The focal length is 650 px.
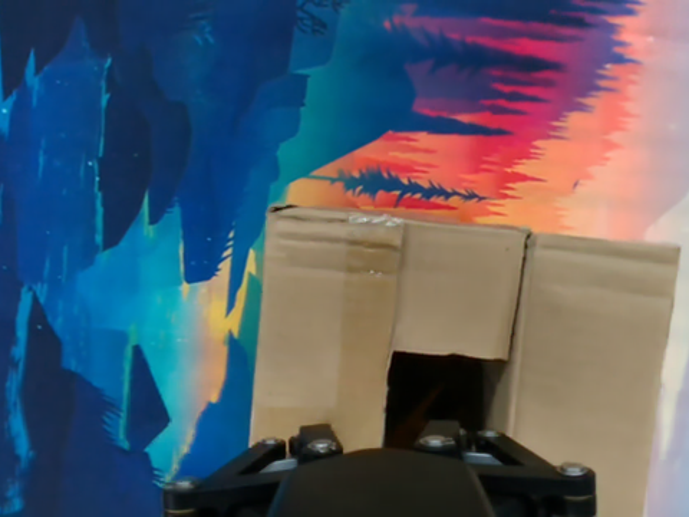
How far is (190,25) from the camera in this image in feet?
1.304

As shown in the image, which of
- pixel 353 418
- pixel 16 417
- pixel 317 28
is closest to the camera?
pixel 353 418

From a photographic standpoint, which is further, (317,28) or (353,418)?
(317,28)

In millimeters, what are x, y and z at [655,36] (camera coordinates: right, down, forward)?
(189, -135, 387)

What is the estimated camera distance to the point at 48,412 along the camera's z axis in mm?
423

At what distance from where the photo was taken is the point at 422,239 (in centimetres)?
23.9

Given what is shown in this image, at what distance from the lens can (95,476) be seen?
1.395 feet

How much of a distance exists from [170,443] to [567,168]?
1.001 ft

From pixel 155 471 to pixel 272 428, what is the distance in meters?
0.223

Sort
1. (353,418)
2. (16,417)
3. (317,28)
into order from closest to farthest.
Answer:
1. (353,418)
2. (317,28)
3. (16,417)

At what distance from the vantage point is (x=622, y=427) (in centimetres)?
22.8

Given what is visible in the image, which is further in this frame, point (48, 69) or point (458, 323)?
point (48, 69)

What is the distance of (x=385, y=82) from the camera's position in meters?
0.396

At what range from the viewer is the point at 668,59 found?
38.8 cm

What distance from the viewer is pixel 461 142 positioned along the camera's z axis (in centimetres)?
39.8

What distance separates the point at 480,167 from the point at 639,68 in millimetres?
113

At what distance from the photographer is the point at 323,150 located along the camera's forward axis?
0.401m

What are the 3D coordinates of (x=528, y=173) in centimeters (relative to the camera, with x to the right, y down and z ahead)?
(11.5, -5.3, 39.8)

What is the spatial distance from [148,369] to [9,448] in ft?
0.340

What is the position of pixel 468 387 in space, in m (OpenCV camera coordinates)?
(0.074, 0.077, 0.384)

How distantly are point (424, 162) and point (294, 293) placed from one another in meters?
0.195

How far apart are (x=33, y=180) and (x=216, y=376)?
164mm

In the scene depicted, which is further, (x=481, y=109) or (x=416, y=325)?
(x=481, y=109)
